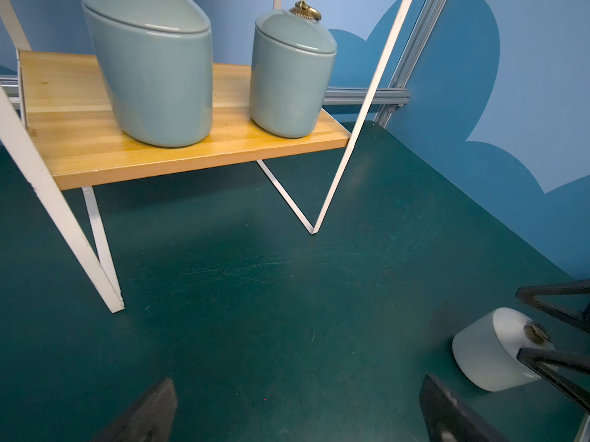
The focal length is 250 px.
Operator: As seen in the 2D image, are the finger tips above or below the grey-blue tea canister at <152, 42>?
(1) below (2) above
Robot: (1) below
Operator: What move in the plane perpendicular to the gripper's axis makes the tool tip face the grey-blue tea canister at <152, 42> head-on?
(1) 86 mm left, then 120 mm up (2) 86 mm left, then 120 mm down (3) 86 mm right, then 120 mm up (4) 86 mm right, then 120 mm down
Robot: (1) 86 mm left, then 120 mm up
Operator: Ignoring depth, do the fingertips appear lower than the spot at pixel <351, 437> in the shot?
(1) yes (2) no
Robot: (2) no
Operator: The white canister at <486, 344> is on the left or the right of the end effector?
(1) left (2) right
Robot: (2) right
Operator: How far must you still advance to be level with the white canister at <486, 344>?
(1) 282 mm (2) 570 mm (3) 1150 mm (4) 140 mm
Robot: (4) 140 mm
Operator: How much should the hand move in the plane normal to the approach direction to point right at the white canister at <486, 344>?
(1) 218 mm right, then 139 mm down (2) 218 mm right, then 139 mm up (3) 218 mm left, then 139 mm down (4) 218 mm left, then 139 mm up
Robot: (1) 218 mm right, then 139 mm down
